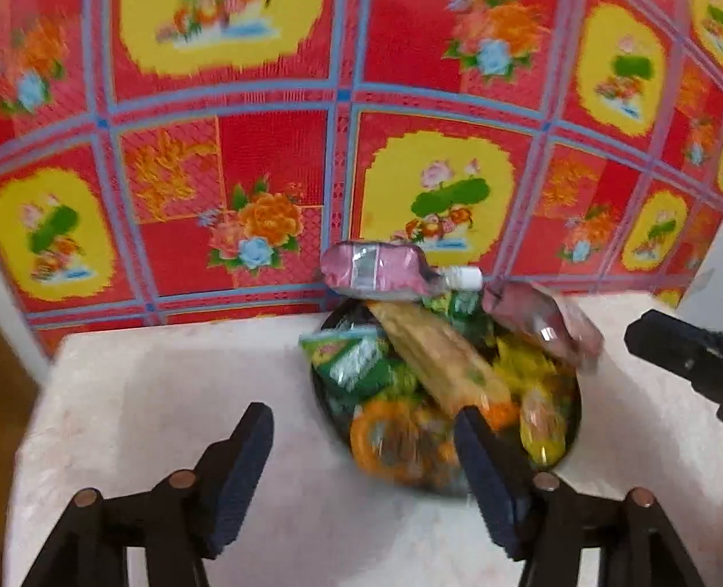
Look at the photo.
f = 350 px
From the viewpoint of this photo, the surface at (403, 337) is 183mm away.
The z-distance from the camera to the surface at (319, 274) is 257mm.
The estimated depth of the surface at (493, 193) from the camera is 240mm.
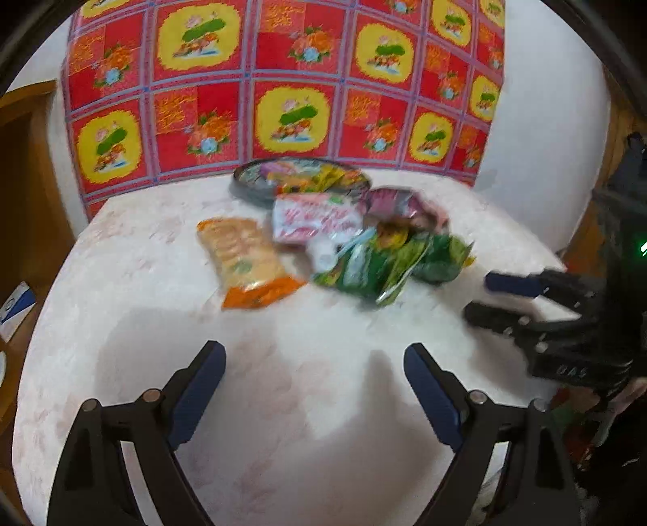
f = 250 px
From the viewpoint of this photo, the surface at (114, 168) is 260mm away.
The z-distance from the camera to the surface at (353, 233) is 183mm.
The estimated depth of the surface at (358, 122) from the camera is 357mm.
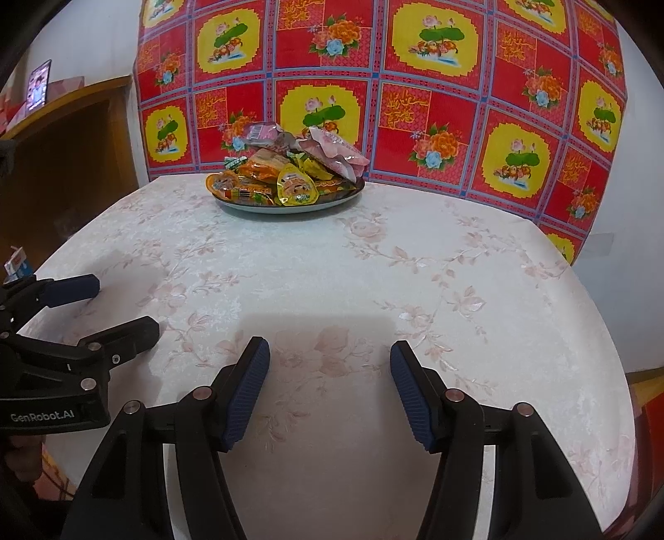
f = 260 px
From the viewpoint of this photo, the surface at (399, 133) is 295mm away.
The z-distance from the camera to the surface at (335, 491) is 75mm.
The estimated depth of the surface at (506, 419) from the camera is 62mm.
